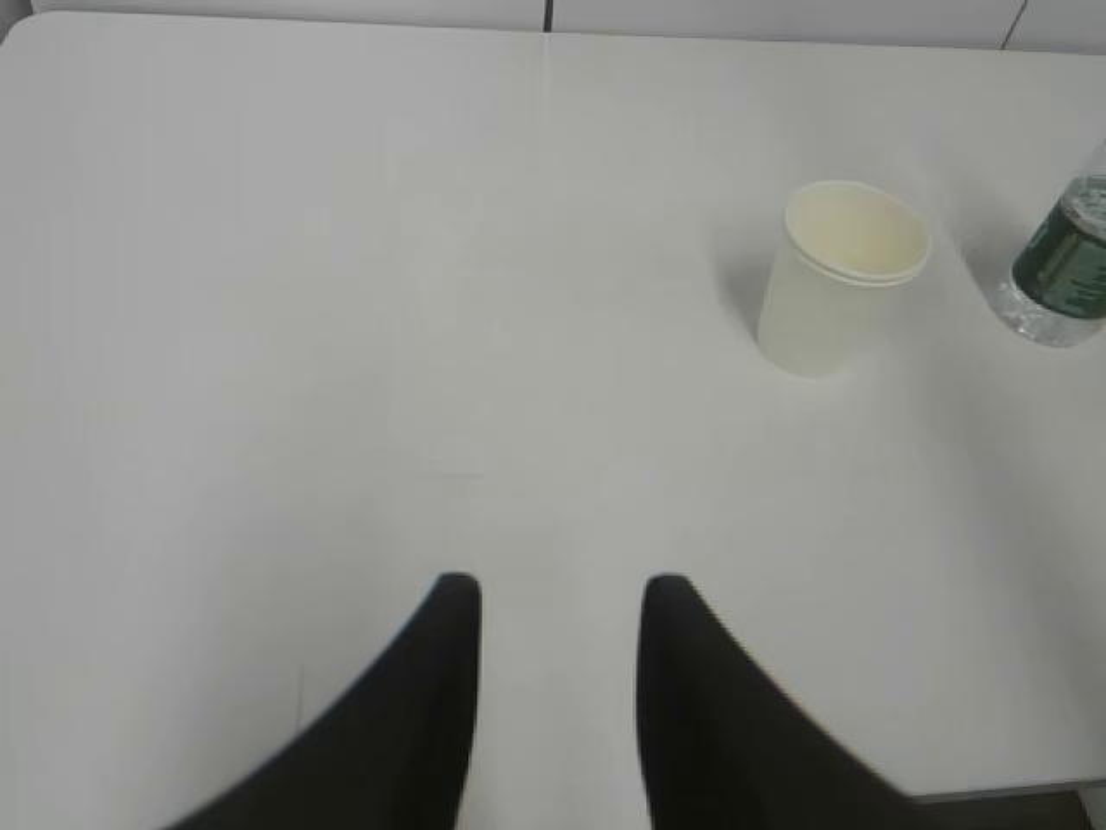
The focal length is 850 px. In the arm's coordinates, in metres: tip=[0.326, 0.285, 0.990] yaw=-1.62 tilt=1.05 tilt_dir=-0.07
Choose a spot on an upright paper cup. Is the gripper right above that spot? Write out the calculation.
Upright paper cup: at (839, 275)
Going straight down, the gripper lands: below the picture
Error right in the picture ≈ 0.141 m
Error up in the picture ≈ 0.252 m
Picture right, in the arm's axes = (cos(yaw), sin(yaw)) = (cos(-1.62), sin(-1.62)) = (-0.049, -0.999)
Picture up, in the arm's axes = (-sin(yaw), cos(yaw)) = (0.999, -0.049)
Move = error right × picture right + error up × picture up = 0.141 × (-0.049, -0.999) + 0.252 × (0.999, -0.049) = (0.245, -0.153) m
New position = tip + move = (0.326, 0.285) + (0.245, -0.153) = (0.571, 0.132) m
Length of the move = √(0.245² + (-0.153)²) = 0.289 m
Lined up (within 0.02 m)? 0.289 ≥ 0.02, so no
